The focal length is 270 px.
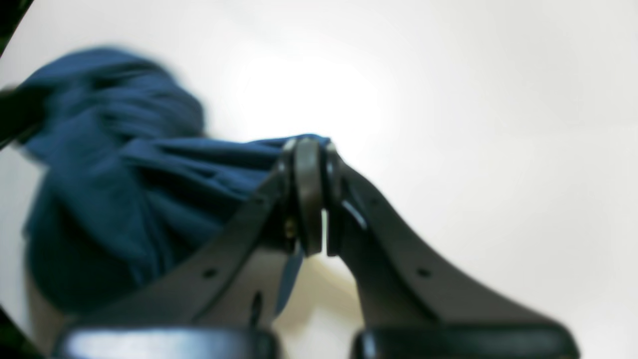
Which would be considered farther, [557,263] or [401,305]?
[557,263]

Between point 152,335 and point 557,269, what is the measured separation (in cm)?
25.1

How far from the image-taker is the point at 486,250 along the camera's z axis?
0.206 m

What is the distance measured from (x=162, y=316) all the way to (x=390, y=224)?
0.180 ft

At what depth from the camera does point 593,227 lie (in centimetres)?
19.3

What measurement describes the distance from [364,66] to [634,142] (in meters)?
0.217

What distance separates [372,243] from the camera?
2.83 inches

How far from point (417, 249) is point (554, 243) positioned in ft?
0.657

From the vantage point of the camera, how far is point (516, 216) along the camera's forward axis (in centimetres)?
20.7

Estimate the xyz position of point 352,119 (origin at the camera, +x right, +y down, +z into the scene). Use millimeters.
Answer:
(30, -55, 250)

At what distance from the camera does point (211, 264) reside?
6.1 cm

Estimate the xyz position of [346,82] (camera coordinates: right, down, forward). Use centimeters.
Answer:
(2.5, -9.3, 26.0)

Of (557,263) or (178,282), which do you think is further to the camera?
(557,263)

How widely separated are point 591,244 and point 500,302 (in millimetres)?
215

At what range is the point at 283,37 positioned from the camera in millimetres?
285

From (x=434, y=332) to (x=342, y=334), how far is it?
0.660 feet

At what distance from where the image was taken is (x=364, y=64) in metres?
0.259

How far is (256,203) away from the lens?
3.35 inches

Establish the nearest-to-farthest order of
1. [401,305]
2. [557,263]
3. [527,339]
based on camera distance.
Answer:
1. [527,339]
2. [401,305]
3. [557,263]

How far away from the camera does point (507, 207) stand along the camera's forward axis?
0.688ft

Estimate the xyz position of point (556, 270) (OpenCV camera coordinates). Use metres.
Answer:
(0.169, 0.065, 0.193)

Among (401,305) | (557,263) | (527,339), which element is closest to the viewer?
(527,339)
